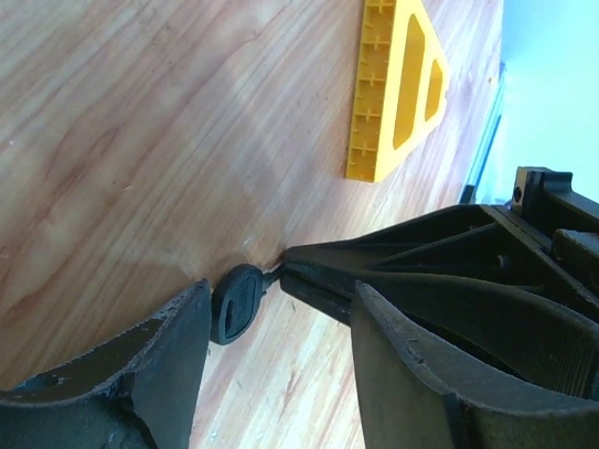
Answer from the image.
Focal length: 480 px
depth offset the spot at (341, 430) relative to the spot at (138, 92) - 8.0 inches
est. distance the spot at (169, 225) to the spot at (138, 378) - 2.5 inches
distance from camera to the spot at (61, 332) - 4.2 inches
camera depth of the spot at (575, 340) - 4.2 inches
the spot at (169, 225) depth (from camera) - 5.2 inches
